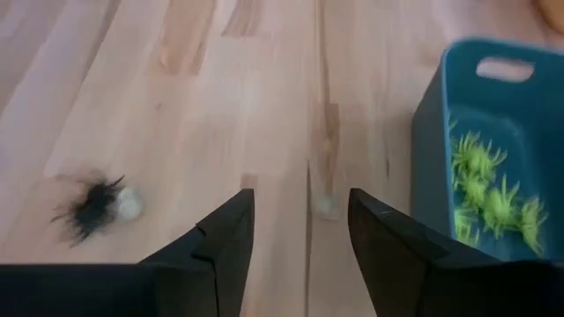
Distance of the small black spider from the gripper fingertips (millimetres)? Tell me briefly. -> It measures 139 mm.
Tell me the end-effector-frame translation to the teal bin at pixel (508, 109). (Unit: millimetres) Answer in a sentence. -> That's 154 mm to the right, 15 mm up and 108 mm forward.
